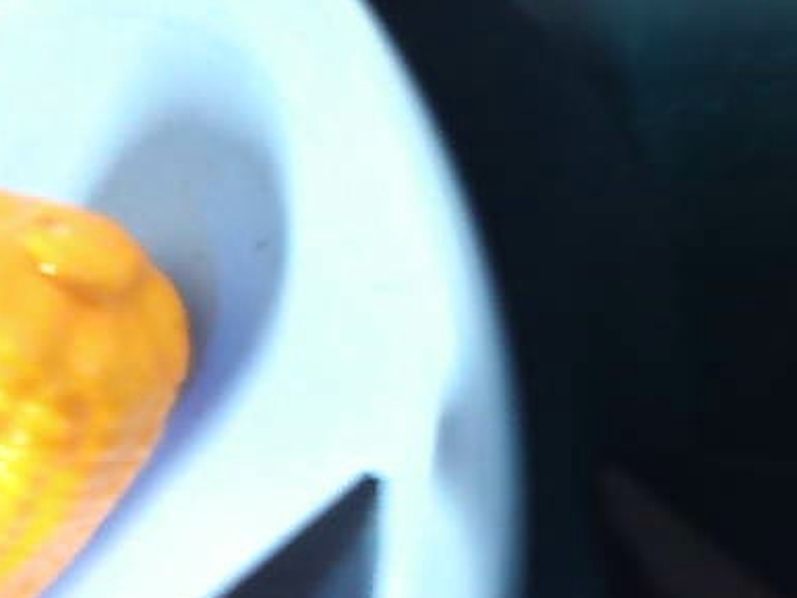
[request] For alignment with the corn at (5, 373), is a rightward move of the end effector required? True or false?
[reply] false
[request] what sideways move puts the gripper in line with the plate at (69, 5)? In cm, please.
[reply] left: 7.4 centimetres
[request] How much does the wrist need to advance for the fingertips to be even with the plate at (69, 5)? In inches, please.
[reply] 2.6 inches
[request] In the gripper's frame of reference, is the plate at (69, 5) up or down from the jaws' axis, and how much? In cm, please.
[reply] up: 5.7 centimetres
